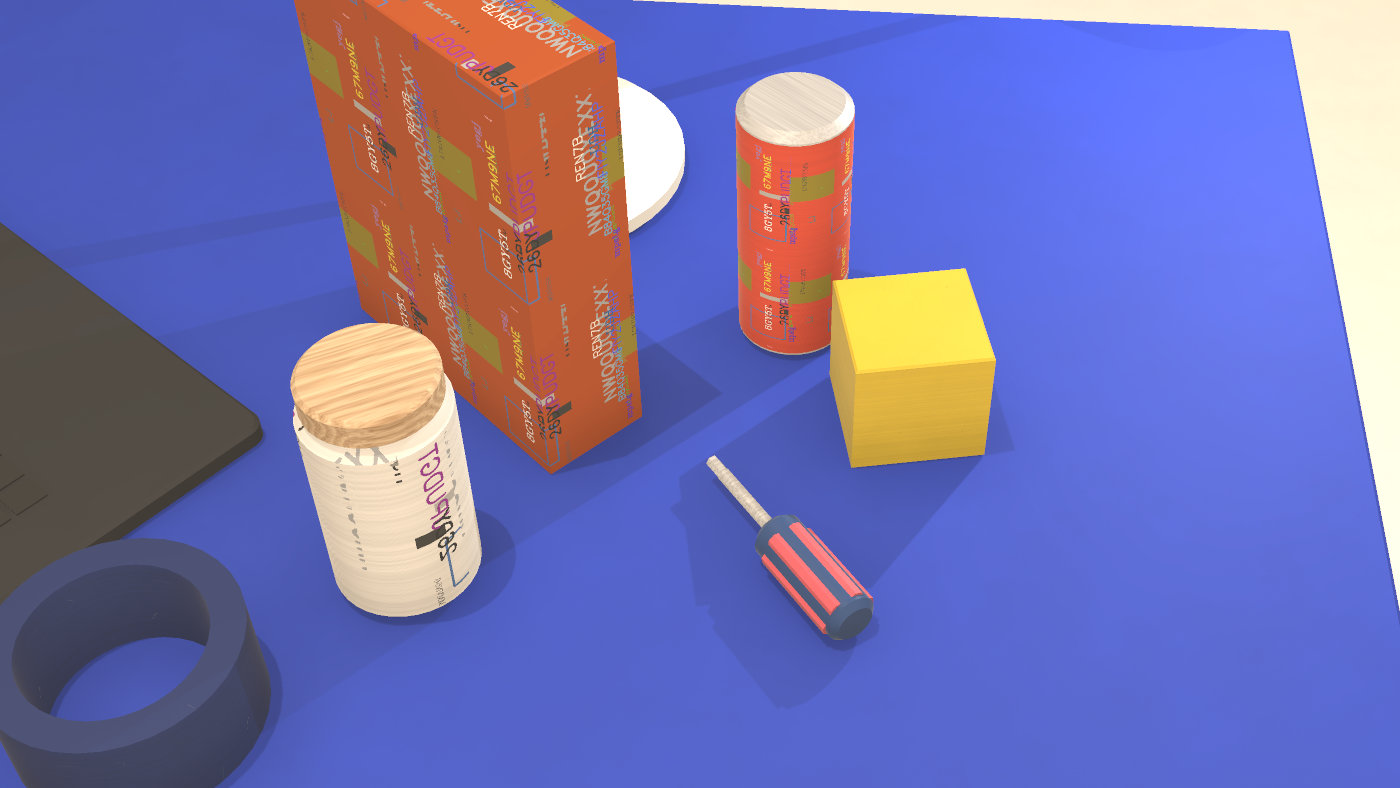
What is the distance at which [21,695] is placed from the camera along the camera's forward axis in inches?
26.45

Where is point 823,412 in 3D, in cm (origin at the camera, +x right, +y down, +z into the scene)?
(5.8, 0.9, 83.4)

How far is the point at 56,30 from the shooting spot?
1.085 meters

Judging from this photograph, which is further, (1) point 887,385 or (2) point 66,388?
(2) point 66,388

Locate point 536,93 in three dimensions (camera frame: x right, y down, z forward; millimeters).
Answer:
(-62, -115, 674)

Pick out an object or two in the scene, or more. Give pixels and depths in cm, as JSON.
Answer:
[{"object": "screwdriver", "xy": [805, 566], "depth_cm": 73.8}, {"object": "jar", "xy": [387, 468], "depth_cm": 68.4}]

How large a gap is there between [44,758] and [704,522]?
11.37 inches

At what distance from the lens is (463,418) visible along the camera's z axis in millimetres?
838

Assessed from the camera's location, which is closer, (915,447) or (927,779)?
(927,779)

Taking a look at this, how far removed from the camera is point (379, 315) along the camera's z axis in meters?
0.880

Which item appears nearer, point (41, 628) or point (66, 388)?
point (41, 628)

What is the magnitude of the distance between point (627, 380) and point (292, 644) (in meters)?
0.190

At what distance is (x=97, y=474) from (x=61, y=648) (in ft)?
0.341

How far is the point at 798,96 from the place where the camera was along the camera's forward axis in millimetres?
786

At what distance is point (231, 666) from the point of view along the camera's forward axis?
67.9cm

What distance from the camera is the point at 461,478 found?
723 millimetres

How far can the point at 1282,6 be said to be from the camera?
2.444m

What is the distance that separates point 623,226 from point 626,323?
0.054 meters
